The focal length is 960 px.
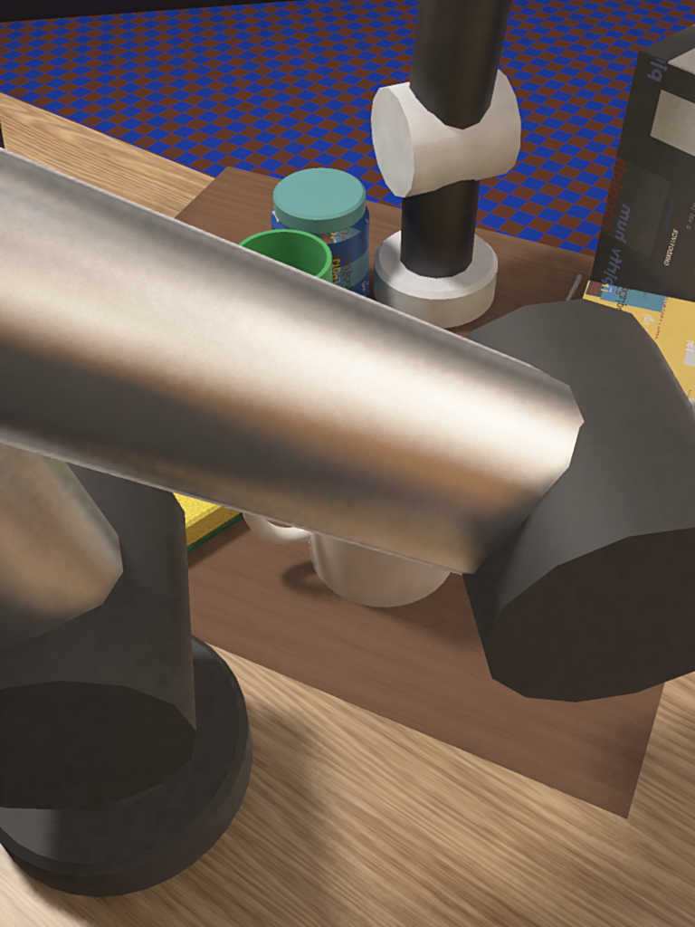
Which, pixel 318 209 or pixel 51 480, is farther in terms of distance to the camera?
pixel 318 209

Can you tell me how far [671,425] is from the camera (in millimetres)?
318

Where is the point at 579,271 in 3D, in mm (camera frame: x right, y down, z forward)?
(186, -154, 770)

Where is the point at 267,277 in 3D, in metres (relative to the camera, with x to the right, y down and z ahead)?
(-0.023, -0.053, 0.274)

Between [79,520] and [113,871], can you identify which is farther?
[113,871]

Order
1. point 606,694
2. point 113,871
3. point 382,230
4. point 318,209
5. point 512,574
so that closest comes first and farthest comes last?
point 512,574 < point 606,694 < point 113,871 < point 318,209 < point 382,230

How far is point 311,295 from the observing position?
0.917 feet

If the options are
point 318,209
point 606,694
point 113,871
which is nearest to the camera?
point 606,694

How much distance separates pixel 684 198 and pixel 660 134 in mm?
43

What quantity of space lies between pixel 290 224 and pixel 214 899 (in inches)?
17.04

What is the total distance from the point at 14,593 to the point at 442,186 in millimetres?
440

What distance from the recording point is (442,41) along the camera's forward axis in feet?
1.87

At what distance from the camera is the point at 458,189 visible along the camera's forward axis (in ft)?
2.15

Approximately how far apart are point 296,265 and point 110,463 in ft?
1.36

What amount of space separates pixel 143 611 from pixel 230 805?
14.3 cm

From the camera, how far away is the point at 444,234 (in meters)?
0.68

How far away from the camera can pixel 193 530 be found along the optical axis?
0.57m

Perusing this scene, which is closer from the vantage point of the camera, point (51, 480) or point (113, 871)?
point (51, 480)

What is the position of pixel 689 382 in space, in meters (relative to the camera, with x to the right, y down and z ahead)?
(0.209, -0.050, 0.588)

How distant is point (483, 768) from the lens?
489mm

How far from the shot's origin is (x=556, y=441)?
30.5 cm

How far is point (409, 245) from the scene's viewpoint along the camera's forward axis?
0.70 meters

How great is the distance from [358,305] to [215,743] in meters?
0.26
